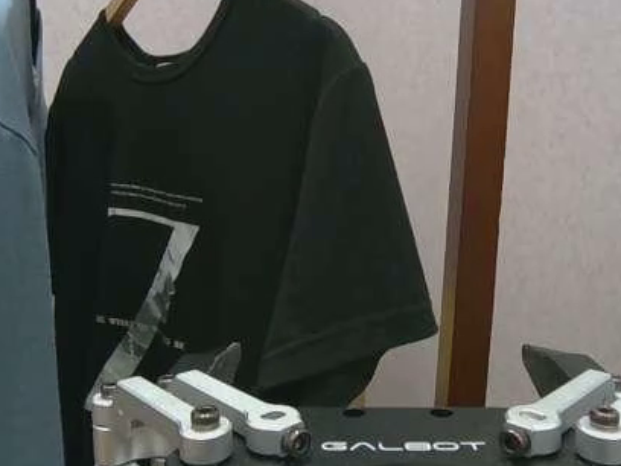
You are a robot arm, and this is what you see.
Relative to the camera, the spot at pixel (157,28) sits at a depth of 84.4 inches.
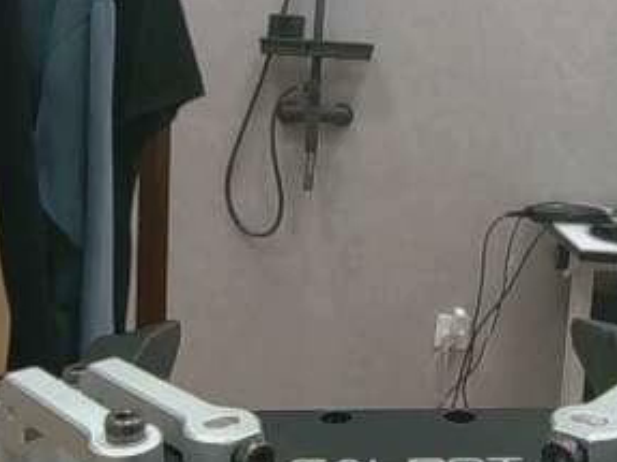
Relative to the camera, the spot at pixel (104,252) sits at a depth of 36.7 inches.
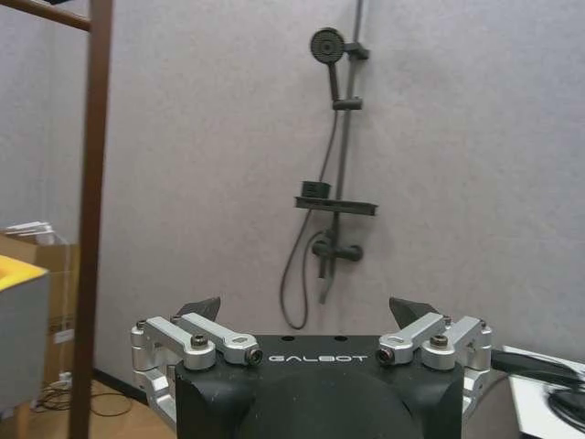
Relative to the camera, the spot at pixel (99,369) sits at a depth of 79.1 inches.
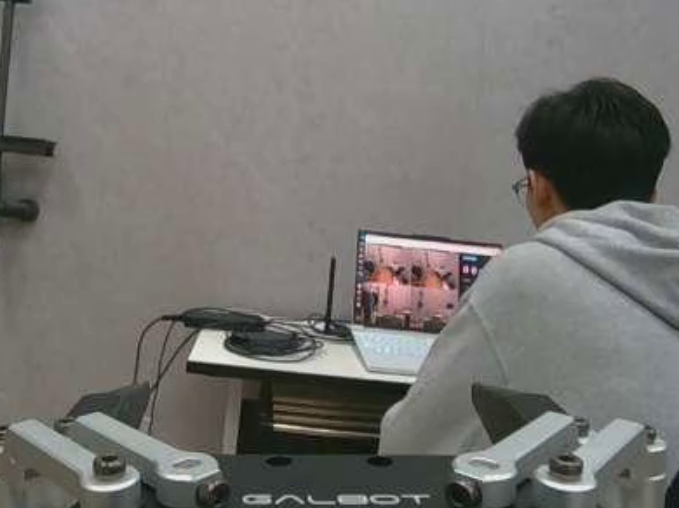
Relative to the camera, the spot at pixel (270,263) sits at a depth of 70.3 inches.
